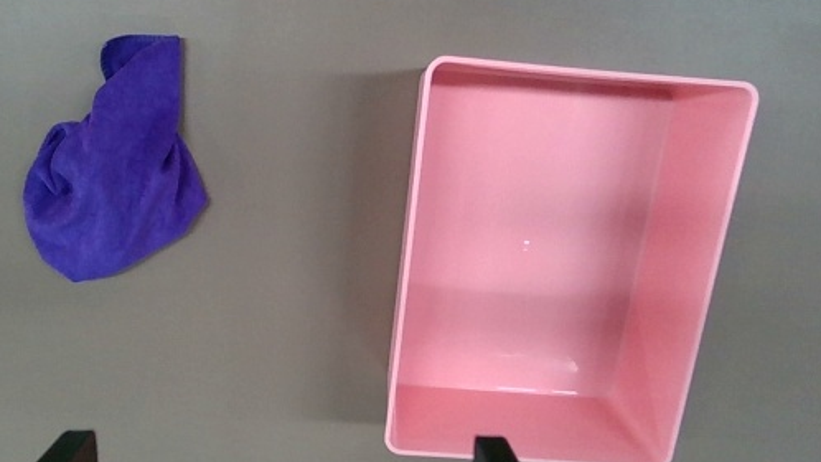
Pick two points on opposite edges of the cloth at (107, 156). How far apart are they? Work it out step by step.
Actual size ≈ 13.5 cm
Edge pixels: (30, 170), (183, 144)
Apparent size = √((183 − 30)² + (170 − 144)²) = 155 px
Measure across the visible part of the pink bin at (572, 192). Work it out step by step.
Actual size ≈ 25.0 cm
Edge pixels: (404, 249), (712, 283)
Apparent size = √((712 − 404)² + (283 − 249)²) = 310 px
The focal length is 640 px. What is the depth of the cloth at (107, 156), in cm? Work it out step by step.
Depth = focal length × actual size ÷ apparent size = 640 × 13.5 ÷ 155 = 55.7 cm
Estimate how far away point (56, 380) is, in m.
0.629
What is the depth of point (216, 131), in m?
0.568
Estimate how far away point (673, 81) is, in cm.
47.7
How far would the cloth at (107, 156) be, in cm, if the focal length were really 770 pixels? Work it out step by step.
Depth = focal length × actual size ÷ apparent size = 770 × 13.5 ÷ 155 = 67.1 cm
